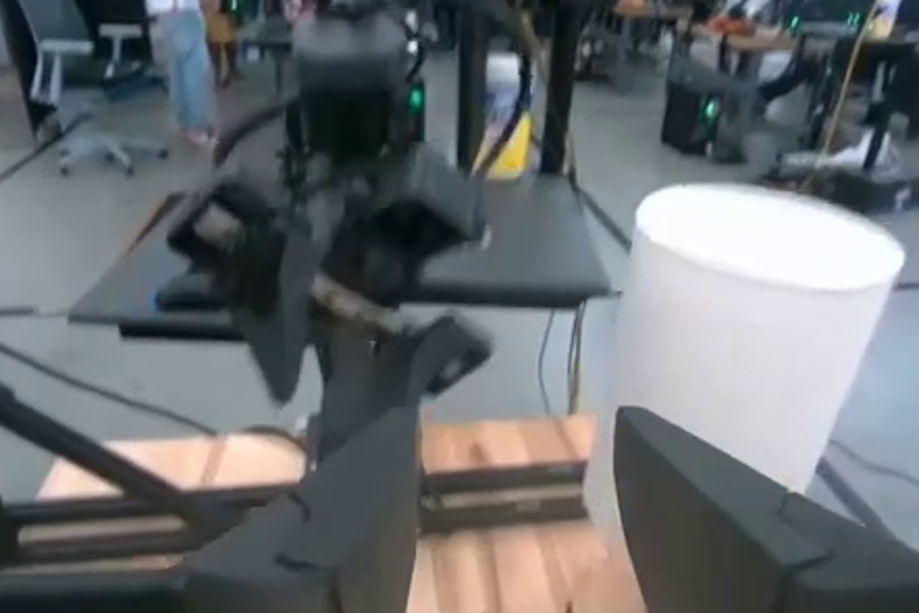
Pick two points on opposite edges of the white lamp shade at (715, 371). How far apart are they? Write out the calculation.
Actual span ≈ 14.0 cm
Endpoints: (616, 352), (844, 397)
Apparent span = sqrt((844 - 616)^2 + (397 - 352)^2) = 232 px
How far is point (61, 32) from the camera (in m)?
4.284
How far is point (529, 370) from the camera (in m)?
2.503
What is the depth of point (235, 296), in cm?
32.4
